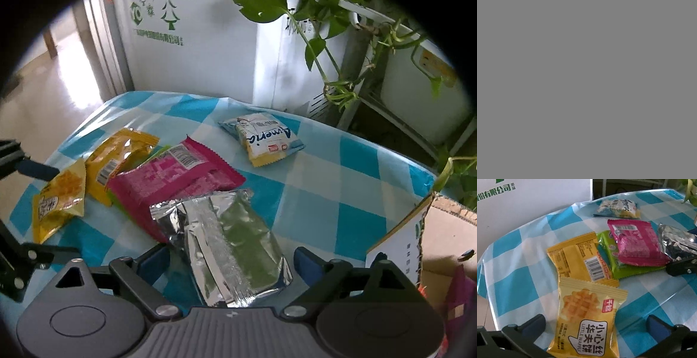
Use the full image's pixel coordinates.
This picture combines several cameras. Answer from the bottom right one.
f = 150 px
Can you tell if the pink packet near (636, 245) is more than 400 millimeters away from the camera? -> No
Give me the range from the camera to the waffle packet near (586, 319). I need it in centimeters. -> 13.6
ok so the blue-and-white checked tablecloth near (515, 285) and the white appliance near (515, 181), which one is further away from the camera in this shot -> white appliance
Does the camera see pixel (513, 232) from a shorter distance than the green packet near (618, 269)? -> No
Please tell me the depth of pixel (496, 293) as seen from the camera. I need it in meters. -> 0.176
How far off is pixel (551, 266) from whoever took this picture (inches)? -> 7.7
